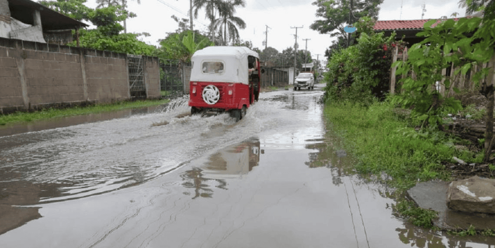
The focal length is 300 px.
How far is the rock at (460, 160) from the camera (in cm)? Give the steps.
Edges: (452, 157), (466, 164)
True size ≈ 23.9 cm
Apparent size = √((466 − 452)² + (164 − 157)²) = 16 px
Depth = focal length × true size ÷ apparent size = 300 × 23.9 ÷ 16 = 448.1 cm
